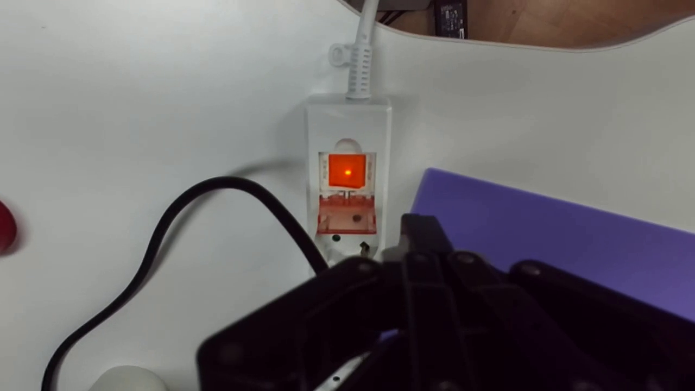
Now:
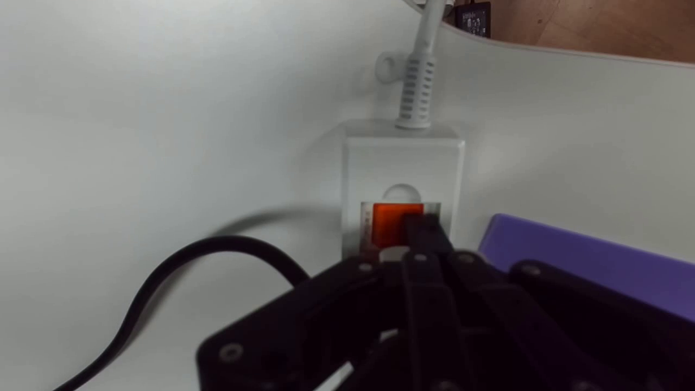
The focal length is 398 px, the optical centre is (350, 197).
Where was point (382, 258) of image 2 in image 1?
on the gripper
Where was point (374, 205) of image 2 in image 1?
[329, 155]
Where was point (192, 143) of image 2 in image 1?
[194, 115]
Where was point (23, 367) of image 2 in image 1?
[62, 301]
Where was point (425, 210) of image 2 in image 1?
[367, 160]
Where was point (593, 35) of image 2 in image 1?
[564, 23]
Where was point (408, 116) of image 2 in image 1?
[353, 90]
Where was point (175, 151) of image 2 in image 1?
[181, 122]
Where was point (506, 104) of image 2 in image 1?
[431, 81]
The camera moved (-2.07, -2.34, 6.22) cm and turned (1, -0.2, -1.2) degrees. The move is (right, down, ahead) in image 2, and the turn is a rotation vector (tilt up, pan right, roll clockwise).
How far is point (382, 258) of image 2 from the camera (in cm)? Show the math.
Same point in image 1: it moves with the camera, so can't triangulate
Depth by eye: about 15.9 cm
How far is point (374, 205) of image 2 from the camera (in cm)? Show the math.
Same point in image 1: (329, 155)
Lens distortion: small
With the camera's turn undone = (329, 155) rotated by (-1, 0.2, 1.2) degrees = (331, 162)
Disparity in x = 331 - 374 = -43 px
Pixels from centre = 331 - 350 = -19 px
Depth = (focal length * move right - pixels from centre * move ahead) / disparity = (398 * (-2.07) - (-19) * 6.22) / (-43) = (-823.86 - (-118.18)) / (-43) = -705.68 / (-43) = 16.4 cm
